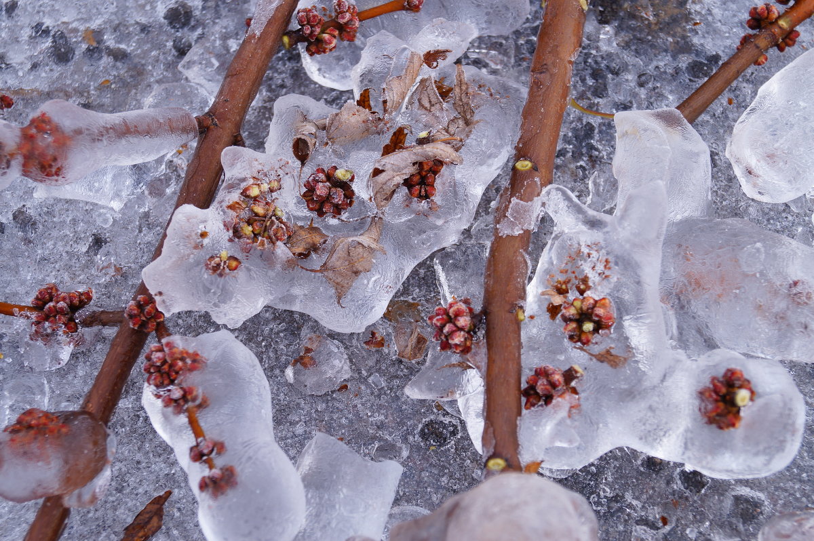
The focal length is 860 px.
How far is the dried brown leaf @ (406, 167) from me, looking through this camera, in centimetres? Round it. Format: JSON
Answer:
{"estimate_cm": 19}
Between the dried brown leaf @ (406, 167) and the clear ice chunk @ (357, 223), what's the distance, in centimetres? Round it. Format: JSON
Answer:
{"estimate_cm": 2}
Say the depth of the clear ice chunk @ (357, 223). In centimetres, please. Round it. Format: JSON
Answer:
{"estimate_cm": 20}
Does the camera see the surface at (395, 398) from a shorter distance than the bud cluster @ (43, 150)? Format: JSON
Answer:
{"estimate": false}
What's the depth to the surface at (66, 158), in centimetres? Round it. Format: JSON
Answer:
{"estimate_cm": 18}
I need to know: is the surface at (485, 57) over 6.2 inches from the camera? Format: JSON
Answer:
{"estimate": true}
